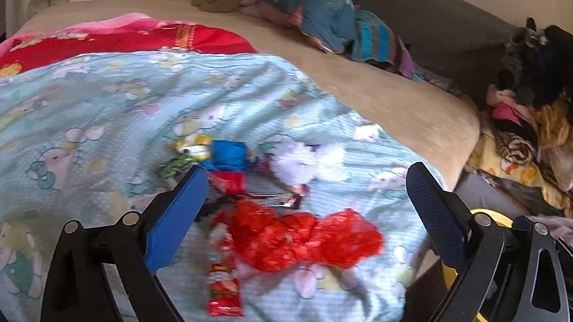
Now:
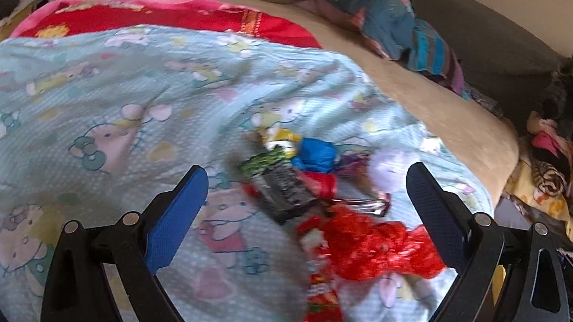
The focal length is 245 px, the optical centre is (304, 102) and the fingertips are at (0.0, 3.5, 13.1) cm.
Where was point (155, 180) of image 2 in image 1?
[89, 190]
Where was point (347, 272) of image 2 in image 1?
[255, 263]
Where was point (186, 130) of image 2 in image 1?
[113, 145]
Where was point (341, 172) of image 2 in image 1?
[255, 169]
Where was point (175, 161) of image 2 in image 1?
[104, 173]
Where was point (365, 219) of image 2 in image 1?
[265, 212]
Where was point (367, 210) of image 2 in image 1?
[275, 203]
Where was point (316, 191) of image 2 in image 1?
[223, 189]
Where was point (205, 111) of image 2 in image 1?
[129, 127]
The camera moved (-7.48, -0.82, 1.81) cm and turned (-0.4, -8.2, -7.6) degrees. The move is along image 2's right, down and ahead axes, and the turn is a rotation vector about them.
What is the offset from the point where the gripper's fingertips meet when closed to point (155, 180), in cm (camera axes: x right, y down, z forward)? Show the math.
Match in image 1: (89, 190)
Lens distortion: too large to triangulate
Estimated depth ≈ 18.3 cm
Right of the camera ≈ -13.5 cm
Down from the camera ≈ 7.1 cm
From the fingertips = (right, down, depth) − fingertips = (-13.5, 7.1, 18.3) − (0.0, 3.5, 13.1) = (-13.5, 3.6, 5.2) cm
Between the fingers? no
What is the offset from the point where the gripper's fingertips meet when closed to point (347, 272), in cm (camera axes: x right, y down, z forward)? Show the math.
Match in image 1: (255, 263)
Lens distortion: too large to triangulate
Estimated depth ≈ 17.2 cm
Right of the camera ≈ 3.8 cm
Down from the camera ≈ 14.7 cm
From the fingertips = (right, down, depth) − fingertips = (3.8, 14.7, 17.2) − (0.0, 3.5, 13.1) = (3.8, 11.2, 4.1) cm
Between the fingers? no
